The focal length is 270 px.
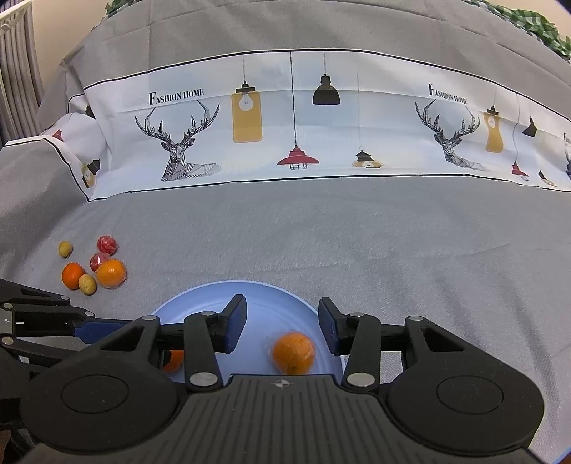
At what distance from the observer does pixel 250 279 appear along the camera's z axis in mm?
307

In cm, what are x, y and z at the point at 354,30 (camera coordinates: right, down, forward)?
(14.7, -43.6, 41.4)

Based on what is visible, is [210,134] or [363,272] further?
[210,134]

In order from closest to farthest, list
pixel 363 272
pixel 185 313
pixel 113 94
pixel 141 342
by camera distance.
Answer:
1. pixel 141 342
2. pixel 185 313
3. pixel 363 272
4. pixel 113 94

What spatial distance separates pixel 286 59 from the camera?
456mm

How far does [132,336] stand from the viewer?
3.02 inches

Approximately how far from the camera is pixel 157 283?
0.30 m

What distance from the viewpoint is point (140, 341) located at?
71 mm

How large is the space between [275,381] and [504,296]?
34.6cm

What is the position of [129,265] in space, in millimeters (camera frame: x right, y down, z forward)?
(-215, 36, 325)

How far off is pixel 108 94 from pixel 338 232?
1.897 feet

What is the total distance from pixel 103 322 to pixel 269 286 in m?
0.16

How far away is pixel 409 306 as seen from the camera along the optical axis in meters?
0.26

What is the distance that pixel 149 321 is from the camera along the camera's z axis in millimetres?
87

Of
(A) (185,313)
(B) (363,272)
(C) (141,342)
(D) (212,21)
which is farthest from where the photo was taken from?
(D) (212,21)

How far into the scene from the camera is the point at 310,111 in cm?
50.7

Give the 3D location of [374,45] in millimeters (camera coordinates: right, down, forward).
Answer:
(192, -407, 427)

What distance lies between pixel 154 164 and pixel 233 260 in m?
0.35

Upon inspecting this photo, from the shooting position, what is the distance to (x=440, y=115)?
0.48 m

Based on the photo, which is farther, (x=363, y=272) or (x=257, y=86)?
(x=257, y=86)

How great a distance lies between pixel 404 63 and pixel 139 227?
61.1cm

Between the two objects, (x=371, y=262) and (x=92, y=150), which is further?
(x=92, y=150)

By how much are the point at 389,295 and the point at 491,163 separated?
53.7cm
